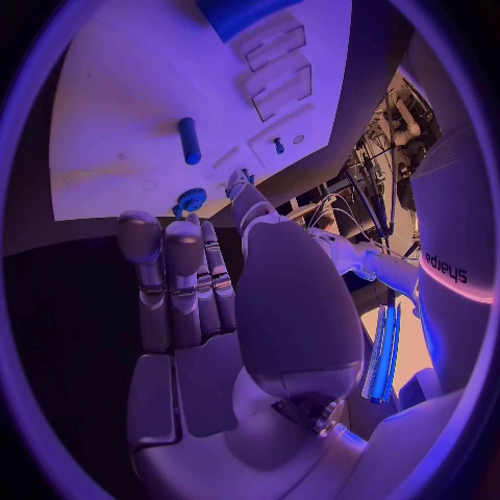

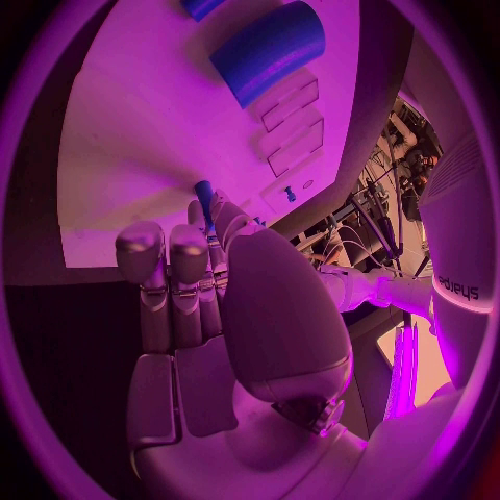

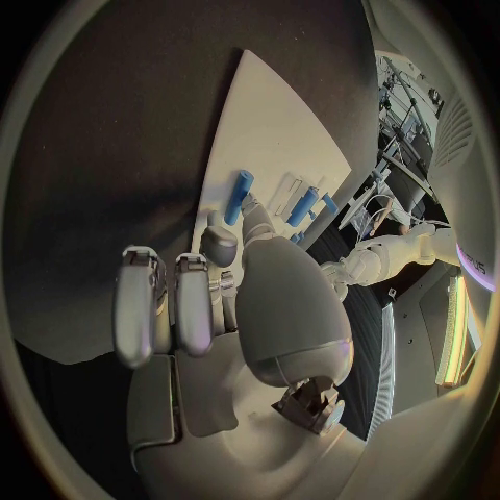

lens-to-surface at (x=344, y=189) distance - 15 inches
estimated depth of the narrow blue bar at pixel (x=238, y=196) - 5 inches
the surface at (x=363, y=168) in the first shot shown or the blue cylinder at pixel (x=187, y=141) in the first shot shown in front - the blue cylinder at pixel (x=187, y=141) in the first shot shown
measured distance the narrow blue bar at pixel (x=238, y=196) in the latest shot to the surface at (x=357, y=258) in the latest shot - 15 inches
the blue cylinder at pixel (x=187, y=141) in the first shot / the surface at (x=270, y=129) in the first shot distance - 5 inches
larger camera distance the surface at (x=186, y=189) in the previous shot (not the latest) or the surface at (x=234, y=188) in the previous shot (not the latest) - the surface at (x=234, y=188) in the previous shot (not the latest)
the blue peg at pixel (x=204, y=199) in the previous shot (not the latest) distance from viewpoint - 5 inches
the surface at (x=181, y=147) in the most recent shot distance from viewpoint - 3 inches
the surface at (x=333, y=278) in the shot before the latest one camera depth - 12 inches
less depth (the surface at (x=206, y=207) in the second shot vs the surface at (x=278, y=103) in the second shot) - the surface at (x=278, y=103) in the second shot
